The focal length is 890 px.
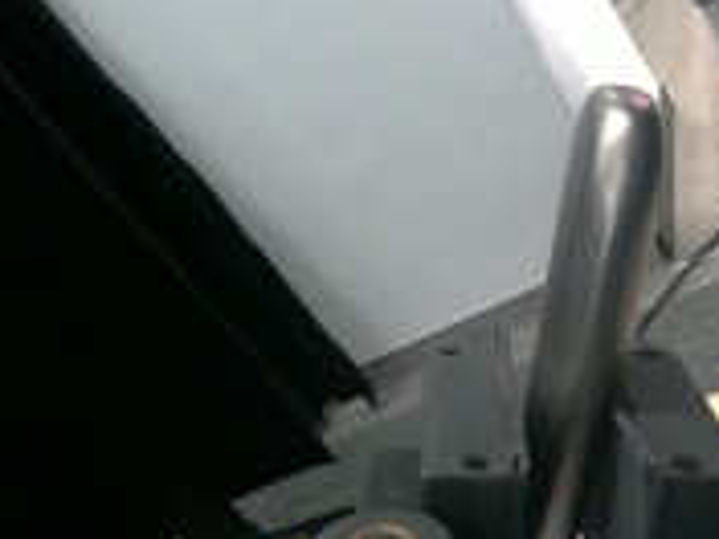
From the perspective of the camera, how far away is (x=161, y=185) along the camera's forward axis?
189.8 centimetres

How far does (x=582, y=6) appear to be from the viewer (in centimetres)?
199.7

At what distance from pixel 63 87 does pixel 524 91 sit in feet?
2.937

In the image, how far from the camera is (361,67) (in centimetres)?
176.6

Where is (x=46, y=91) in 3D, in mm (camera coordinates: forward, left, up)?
(1829, 593, 337)

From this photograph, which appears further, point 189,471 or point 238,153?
point 238,153

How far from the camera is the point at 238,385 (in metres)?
1.526

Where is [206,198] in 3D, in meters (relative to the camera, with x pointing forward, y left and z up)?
(1.936, 0.314, 0.146)

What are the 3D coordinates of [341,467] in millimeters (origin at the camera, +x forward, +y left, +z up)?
(1854, 36, -417)

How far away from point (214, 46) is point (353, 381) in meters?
0.801

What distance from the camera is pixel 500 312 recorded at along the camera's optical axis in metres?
1.950

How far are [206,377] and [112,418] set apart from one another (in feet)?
0.592

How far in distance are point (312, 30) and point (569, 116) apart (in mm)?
517

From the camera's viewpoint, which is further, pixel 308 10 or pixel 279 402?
pixel 308 10

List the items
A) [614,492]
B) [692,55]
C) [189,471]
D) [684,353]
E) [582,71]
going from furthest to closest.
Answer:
[692,55]
[582,71]
[189,471]
[684,353]
[614,492]

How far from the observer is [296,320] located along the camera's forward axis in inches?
79.96

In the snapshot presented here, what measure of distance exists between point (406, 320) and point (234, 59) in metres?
0.667

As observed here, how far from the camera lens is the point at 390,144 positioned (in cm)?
182.9

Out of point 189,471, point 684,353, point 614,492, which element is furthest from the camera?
point 189,471

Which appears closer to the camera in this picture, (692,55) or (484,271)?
(484,271)

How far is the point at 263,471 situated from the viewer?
1605mm

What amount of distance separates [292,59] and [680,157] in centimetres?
97.5

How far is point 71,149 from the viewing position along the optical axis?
1389mm
